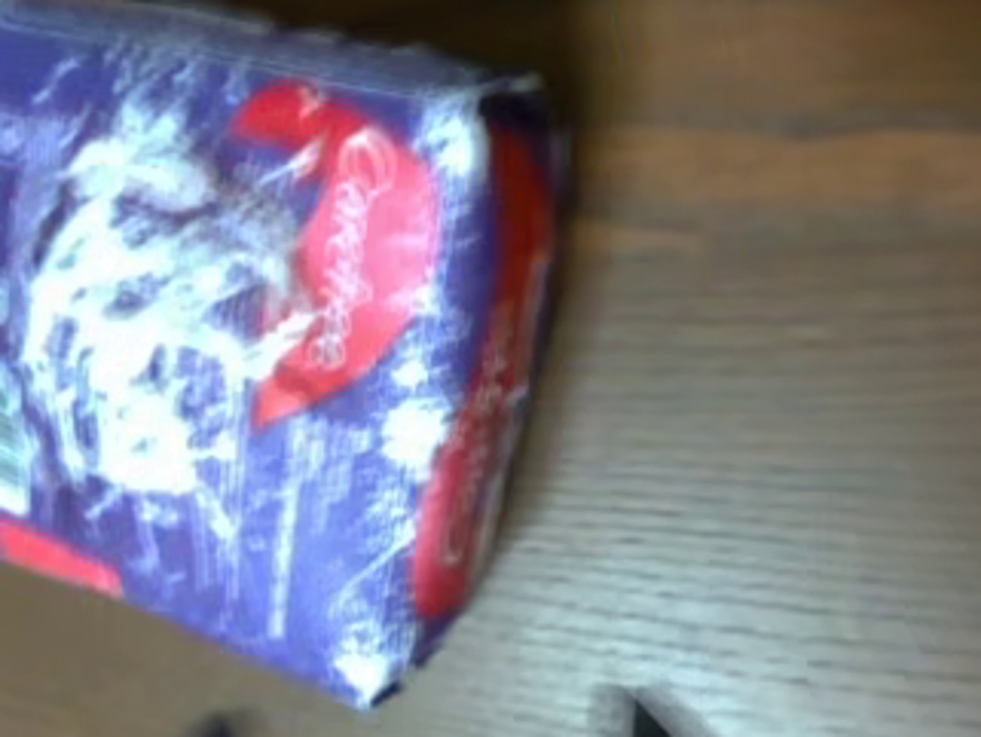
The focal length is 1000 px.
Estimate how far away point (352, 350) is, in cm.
17.5
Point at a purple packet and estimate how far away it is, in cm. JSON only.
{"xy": [264, 191], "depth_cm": 17.4}
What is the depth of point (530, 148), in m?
0.177
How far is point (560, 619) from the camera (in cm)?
23.4
